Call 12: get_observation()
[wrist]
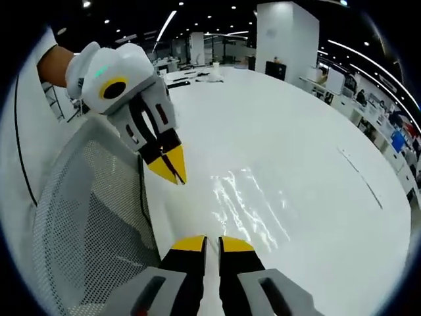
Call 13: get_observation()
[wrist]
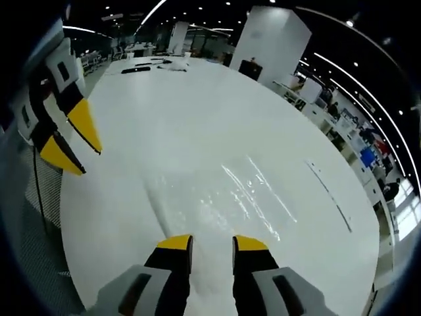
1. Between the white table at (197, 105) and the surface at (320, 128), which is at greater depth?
surface at (320, 128)
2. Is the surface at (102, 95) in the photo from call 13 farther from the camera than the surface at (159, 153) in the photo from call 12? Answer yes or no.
yes
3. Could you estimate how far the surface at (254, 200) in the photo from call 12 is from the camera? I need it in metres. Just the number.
0.231
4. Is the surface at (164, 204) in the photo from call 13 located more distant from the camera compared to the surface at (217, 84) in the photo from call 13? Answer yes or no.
no
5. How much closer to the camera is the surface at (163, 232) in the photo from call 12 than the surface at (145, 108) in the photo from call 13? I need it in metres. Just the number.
0.113
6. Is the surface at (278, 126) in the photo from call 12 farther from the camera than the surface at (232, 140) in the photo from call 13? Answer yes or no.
yes
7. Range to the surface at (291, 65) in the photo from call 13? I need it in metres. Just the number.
1.769
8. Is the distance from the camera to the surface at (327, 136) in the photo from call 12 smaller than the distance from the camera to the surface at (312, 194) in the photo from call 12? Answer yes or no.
no
